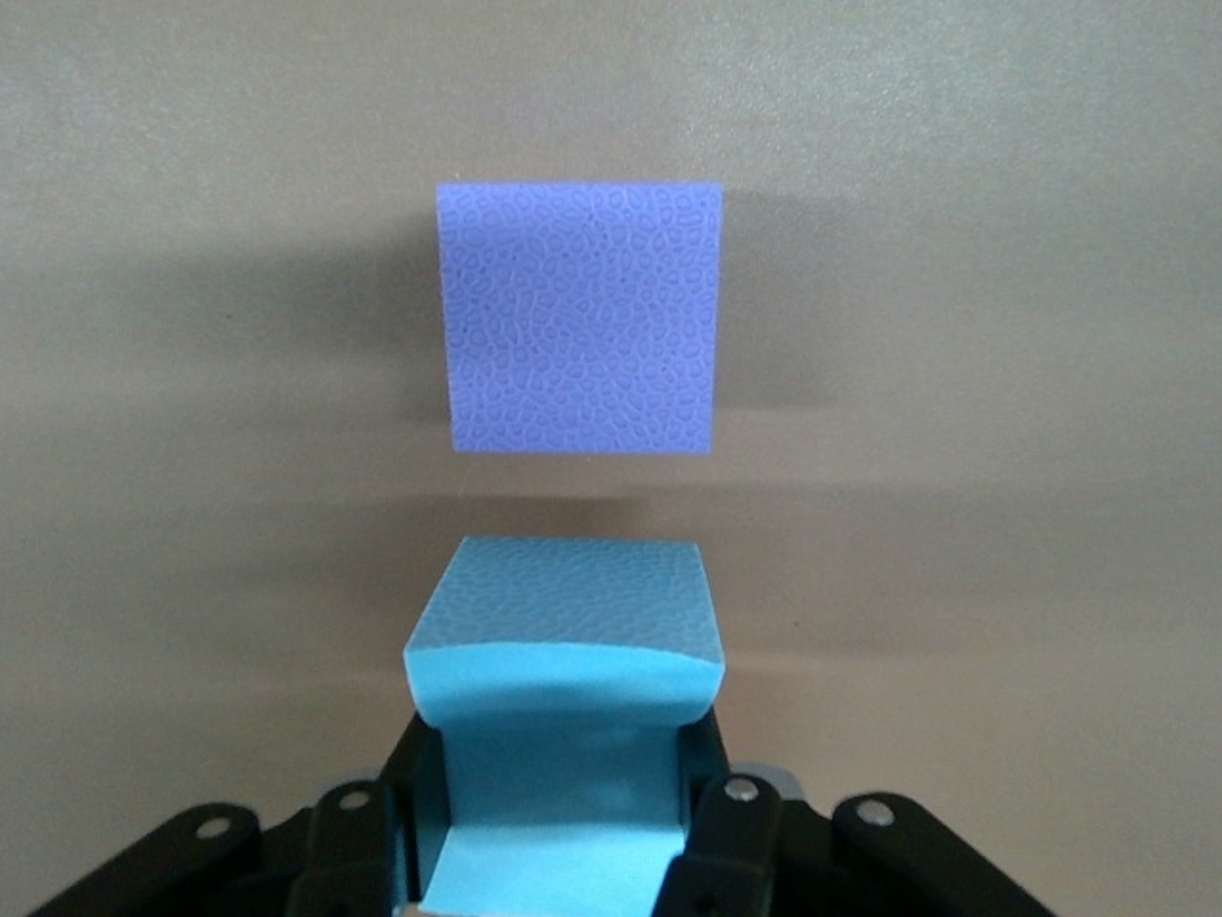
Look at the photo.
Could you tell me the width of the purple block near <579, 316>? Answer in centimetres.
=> Looks like 5.8 cm.
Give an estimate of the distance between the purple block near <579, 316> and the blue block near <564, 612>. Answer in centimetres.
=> I'd say 6.2 cm.
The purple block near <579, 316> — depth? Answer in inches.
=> Maybe 6.1 in.
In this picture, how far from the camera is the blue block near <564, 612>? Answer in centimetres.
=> Depth: 15.1 cm.
